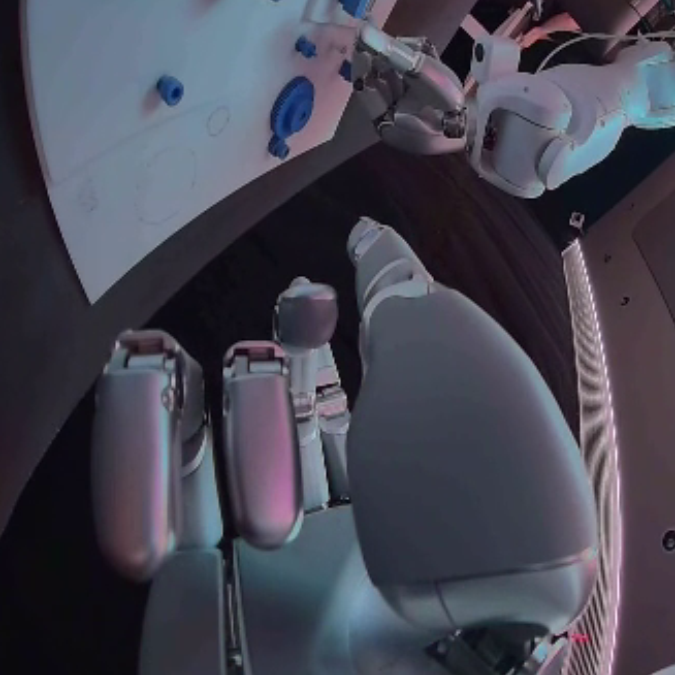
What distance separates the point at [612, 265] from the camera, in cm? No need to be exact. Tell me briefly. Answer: Along the camera's viewing axis, the point at [612, 265] is 148 cm out.
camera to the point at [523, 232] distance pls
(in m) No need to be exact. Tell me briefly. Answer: From where the picture was taken, the point at [523, 232] is about 1.59 m away.
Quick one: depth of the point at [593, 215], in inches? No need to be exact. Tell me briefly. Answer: The point at [593, 215] sits 74 in from the camera.
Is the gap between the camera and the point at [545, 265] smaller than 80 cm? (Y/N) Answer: N.
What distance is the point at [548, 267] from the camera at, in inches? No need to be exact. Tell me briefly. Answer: The distance between the lens and the point at [548, 267] is 65 in.
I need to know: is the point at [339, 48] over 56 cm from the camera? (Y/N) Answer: N.
